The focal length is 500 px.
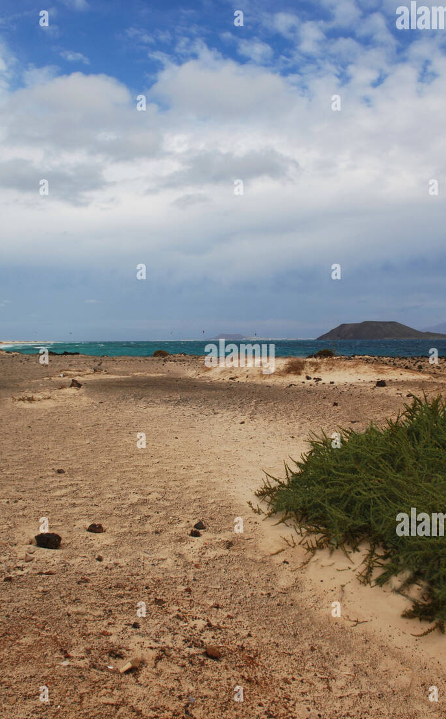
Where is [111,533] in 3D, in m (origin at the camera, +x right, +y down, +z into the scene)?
(-1.17, 1.85, 5.22)

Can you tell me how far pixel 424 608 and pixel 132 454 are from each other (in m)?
5.60

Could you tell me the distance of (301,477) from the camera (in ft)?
18.2

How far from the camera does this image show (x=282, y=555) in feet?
15.9

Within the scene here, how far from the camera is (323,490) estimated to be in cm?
501

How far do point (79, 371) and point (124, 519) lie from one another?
52.2 feet

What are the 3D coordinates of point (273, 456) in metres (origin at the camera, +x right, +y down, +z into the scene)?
(0.85, 1.64, 8.26)

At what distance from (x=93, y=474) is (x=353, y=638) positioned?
185 inches

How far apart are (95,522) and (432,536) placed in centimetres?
353

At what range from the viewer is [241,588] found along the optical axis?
4208 millimetres

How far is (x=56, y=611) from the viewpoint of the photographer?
365 centimetres

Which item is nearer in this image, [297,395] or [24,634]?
[24,634]

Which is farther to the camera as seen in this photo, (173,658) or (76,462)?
(76,462)

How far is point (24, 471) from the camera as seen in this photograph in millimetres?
7373

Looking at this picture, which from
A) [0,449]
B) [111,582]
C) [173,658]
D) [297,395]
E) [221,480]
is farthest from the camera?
[297,395]

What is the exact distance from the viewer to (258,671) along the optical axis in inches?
123

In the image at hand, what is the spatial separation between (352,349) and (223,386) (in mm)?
49205

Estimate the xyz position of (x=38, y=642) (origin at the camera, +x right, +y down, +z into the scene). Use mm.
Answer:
(-1220, 1877, 3247)

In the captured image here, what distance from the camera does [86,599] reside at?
387cm

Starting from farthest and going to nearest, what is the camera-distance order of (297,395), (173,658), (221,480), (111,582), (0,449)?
(297,395)
(0,449)
(221,480)
(111,582)
(173,658)

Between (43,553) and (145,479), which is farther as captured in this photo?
(145,479)

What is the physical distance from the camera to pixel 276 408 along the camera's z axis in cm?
1237

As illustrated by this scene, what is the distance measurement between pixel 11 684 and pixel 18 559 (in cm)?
182
